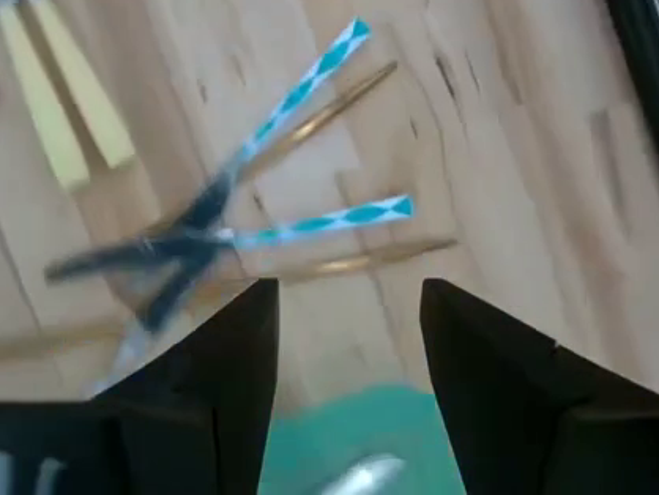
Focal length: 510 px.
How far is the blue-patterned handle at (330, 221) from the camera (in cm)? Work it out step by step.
Actual size ≈ 13.0 cm
Endpoints: (224, 242), (413, 206)
Size in pixels = √((413 - 224)² + (242 - 206)²) = 192 px
Distance from the camera = focal length · actual size / size in pixels = 510 · 13.0 / 192 = 34.5 cm
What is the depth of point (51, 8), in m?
0.306
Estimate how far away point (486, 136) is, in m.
0.363
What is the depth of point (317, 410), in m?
0.326
